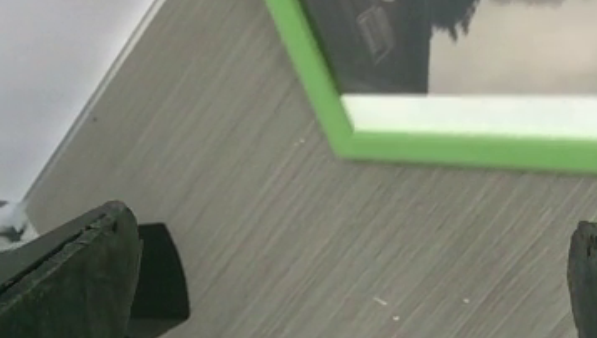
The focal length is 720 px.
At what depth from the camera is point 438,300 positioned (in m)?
0.501

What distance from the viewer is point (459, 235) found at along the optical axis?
498 millimetres

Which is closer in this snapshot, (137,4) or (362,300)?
(362,300)

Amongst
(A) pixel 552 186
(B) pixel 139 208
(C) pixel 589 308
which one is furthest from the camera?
(B) pixel 139 208

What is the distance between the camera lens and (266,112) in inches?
24.22

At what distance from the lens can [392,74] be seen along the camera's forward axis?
0.481 meters

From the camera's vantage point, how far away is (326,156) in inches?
22.53

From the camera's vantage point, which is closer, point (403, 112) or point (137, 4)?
point (403, 112)

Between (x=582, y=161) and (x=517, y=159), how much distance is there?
0.043 m

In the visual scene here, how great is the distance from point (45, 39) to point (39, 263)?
63.0cm

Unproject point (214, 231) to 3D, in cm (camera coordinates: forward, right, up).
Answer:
(63.0, -6.9, -5.3)

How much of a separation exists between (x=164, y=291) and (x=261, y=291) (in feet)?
0.287

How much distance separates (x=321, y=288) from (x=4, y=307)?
469 millimetres

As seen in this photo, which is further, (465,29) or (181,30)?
(181,30)

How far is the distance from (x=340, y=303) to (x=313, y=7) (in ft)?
0.729

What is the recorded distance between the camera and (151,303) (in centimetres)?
61.0

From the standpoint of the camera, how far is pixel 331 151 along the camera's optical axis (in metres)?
0.570

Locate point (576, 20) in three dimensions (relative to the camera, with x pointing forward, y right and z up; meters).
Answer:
(0.387, 0.155, 0.083)

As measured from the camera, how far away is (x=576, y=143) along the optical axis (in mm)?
442

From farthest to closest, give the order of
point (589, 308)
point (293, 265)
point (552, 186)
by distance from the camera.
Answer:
point (293, 265) → point (552, 186) → point (589, 308)

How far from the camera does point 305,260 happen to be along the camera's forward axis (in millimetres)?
572

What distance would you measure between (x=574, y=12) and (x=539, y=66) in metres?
0.045

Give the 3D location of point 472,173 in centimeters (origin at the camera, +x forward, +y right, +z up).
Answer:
(49.8, 12.3, -0.3)
